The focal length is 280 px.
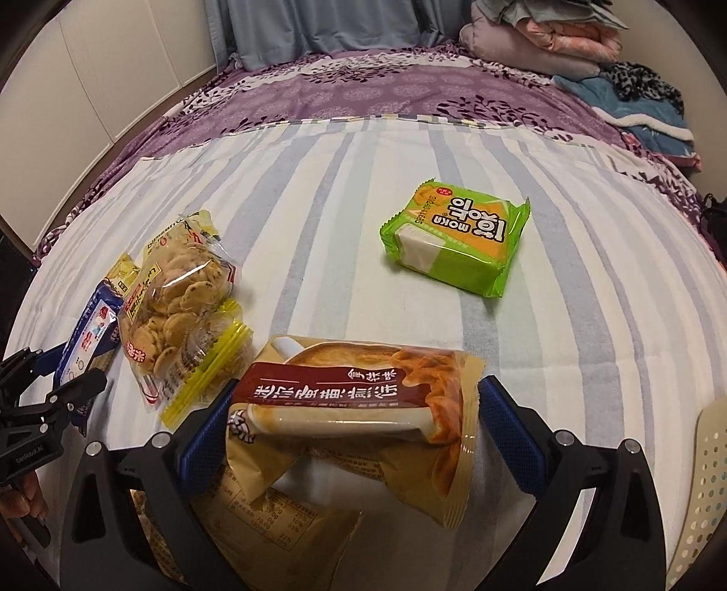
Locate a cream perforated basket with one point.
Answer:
(709, 490)

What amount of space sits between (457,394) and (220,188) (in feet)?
0.946

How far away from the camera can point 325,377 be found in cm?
9.2

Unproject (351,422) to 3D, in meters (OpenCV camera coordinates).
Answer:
(-0.003, 0.035, 0.075)

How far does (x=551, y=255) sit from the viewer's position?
0.149m

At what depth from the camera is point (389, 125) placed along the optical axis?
41.2 centimetres

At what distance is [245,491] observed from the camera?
71mm

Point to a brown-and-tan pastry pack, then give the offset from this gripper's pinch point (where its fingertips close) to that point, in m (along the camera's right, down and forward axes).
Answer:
(358, 400), offset (-0.002, -0.006, -0.048)

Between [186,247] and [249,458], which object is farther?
[186,247]

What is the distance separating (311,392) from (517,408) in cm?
7.0

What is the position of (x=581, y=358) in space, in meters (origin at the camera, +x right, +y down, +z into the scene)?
(0.113, 0.030, 0.110)

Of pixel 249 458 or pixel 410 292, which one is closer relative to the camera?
pixel 249 458

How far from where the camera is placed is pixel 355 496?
0.094 metres

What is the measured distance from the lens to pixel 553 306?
0.423ft

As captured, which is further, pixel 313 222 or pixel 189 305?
pixel 313 222

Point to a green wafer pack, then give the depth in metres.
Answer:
[459,240], 0.130 metres

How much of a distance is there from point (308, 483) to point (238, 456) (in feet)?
0.127

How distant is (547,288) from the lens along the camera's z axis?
0.136m

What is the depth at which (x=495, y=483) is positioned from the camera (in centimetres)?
8.9

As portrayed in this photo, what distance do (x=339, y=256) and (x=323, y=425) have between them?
0.111 meters
